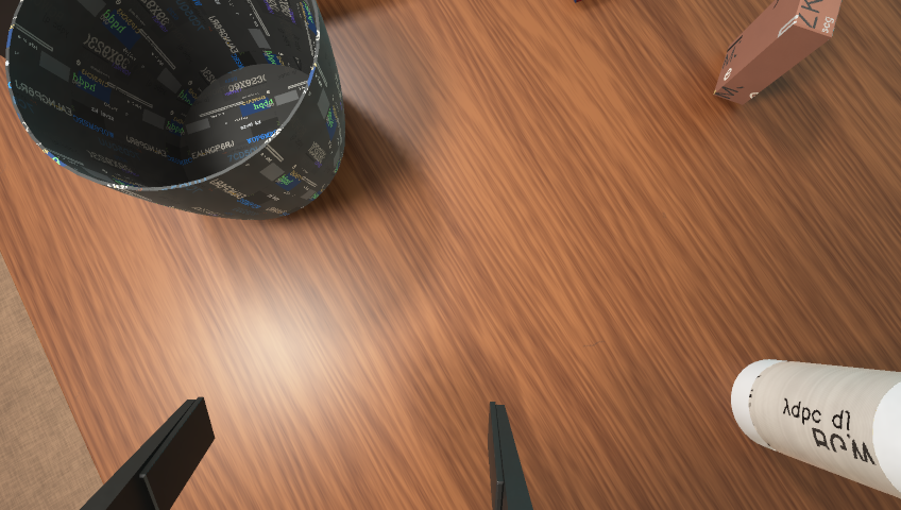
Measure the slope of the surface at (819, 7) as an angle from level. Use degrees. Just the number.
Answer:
0
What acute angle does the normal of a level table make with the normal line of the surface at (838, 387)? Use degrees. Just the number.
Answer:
90
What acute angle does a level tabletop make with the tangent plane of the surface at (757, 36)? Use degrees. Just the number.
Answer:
90
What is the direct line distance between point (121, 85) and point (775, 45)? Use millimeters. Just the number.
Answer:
332
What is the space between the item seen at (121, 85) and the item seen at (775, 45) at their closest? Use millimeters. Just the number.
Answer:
215
